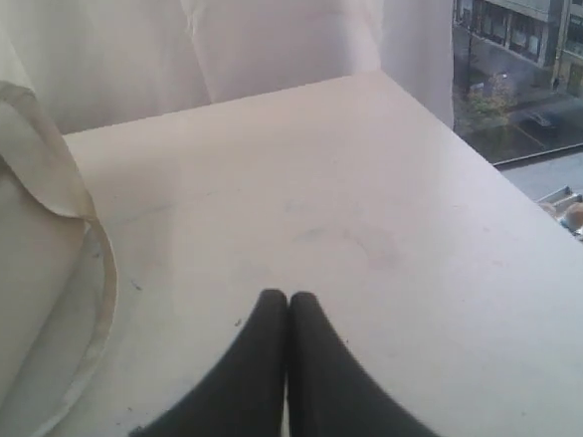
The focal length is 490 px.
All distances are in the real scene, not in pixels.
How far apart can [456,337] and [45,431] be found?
0.837 feet

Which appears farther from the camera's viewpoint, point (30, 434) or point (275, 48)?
point (275, 48)

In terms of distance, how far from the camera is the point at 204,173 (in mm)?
549

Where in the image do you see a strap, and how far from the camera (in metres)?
(107, 279), 0.420 metres

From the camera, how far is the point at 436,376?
29.0 cm

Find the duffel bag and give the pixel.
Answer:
(12, 278)

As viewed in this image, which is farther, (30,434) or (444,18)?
(444,18)

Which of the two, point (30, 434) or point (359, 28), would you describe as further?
point (359, 28)

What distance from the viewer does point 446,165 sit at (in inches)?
18.65

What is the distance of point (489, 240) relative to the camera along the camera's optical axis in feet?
1.234

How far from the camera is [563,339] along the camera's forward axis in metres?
0.295

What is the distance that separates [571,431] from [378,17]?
63.2 cm

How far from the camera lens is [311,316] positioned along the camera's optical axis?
10.4 centimetres

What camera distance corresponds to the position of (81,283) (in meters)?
0.426

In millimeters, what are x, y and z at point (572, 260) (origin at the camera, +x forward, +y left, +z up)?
(345, -194, -29)

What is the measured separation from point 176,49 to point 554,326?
23.69 inches

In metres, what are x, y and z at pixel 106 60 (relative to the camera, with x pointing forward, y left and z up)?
(0.694, 0.263, 0.226)

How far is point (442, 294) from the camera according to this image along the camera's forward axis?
0.342 meters

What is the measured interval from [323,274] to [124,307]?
0.159 m
